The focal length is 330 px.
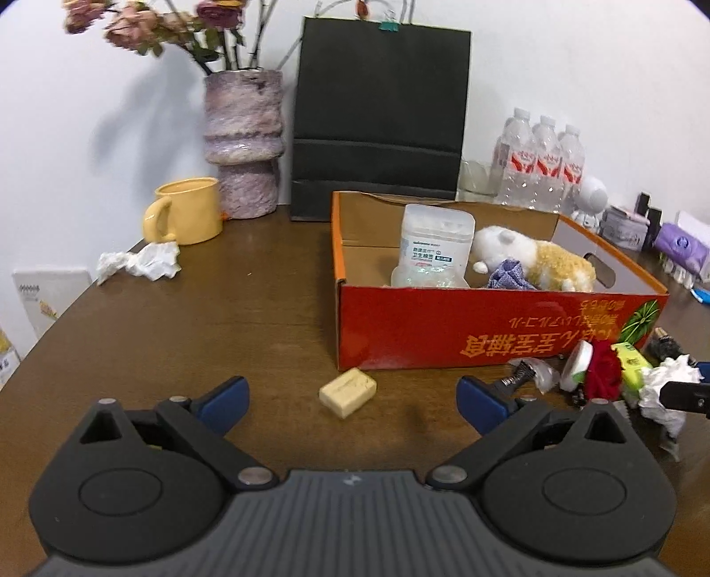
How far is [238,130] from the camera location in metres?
0.416

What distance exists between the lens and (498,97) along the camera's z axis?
50.1 cm

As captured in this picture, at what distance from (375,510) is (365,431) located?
0.481 ft

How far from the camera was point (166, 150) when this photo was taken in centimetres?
53.4

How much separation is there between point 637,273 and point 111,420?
1.423 feet

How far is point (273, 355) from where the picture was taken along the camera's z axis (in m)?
0.244

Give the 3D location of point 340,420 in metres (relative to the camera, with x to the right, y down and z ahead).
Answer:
(-0.009, 0.076, 0.196)

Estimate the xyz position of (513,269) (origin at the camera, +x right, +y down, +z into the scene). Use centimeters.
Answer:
(14.7, -2.6, 28.1)

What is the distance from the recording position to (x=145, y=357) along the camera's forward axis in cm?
22.7

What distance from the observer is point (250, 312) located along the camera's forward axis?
11.40 inches

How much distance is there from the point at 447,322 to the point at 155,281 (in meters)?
0.311

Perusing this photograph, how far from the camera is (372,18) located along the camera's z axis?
42.5cm

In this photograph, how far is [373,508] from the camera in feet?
0.165

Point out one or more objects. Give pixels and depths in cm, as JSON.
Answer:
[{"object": "small tan block", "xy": [349, 391], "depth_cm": 20.1}]

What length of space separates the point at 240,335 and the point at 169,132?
0.511 metres

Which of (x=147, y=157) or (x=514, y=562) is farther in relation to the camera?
(x=147, y=157)

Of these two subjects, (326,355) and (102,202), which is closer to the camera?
(326,355)

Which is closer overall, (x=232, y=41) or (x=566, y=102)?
(x=232, y=41)
